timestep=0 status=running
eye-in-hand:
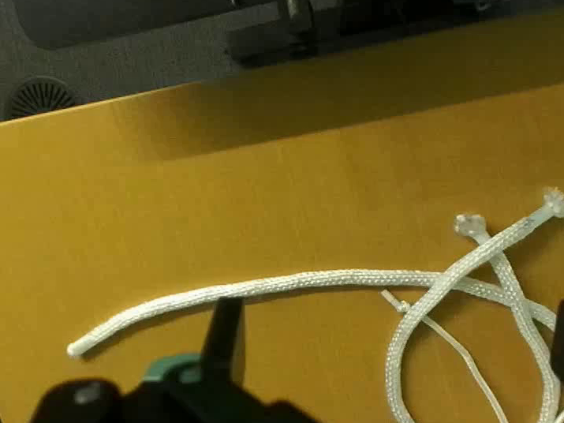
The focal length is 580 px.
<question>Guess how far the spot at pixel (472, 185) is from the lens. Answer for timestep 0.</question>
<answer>49.6 cm</answer>
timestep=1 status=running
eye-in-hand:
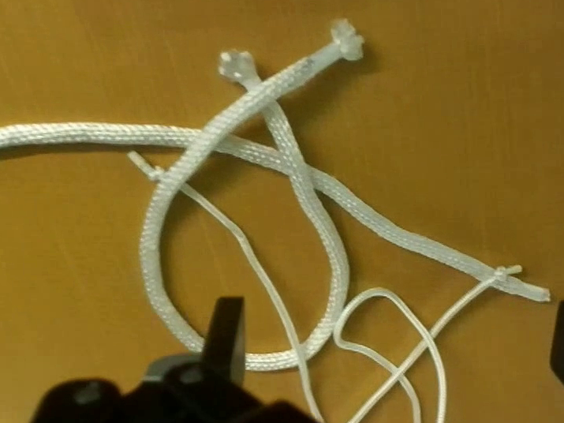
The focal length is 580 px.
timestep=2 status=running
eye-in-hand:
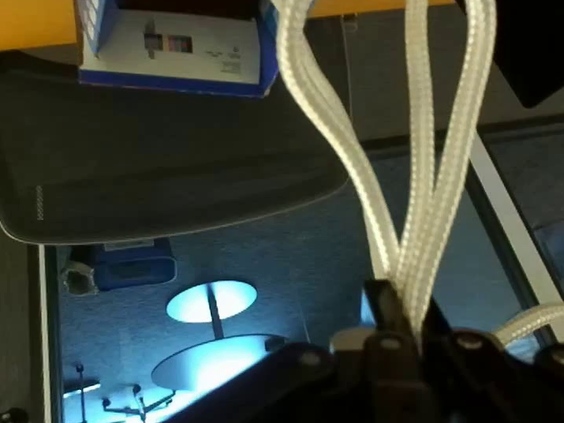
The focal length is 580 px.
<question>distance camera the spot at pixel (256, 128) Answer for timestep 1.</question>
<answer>41.0 cm</answer>
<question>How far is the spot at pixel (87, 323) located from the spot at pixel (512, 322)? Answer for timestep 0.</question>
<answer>39.9 cm</answer>
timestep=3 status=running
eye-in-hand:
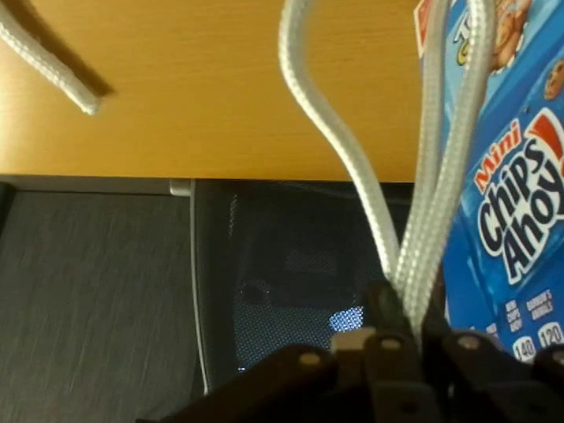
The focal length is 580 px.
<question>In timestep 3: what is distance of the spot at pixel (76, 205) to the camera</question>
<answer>251.6 cm</answer>
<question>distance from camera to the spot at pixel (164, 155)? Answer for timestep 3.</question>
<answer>48.6 cm</answer>
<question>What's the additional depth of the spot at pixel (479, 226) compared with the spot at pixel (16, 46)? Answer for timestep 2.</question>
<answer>193.8 cm</answer>
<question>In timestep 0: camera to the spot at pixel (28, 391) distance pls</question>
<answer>57.3 cm</answer>
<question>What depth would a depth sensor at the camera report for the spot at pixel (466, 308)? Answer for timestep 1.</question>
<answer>47.7 cm</answer>
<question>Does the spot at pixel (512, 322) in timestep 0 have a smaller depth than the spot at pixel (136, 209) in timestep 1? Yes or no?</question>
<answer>no</answer>
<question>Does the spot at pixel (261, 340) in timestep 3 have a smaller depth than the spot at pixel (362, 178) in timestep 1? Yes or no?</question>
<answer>no</answer>
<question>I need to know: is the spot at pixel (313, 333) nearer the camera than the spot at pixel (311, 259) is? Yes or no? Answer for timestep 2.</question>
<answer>no</answer>
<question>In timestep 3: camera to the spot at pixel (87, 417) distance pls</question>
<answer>203.3 cm</answer>
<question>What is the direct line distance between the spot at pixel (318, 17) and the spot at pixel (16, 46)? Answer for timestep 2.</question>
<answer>37.4 cm</answer>
